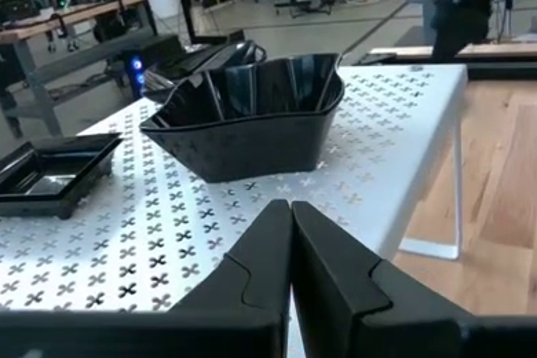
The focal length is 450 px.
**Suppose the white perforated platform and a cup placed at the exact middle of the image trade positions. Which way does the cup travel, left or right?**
left

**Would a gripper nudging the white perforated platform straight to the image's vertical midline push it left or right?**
right

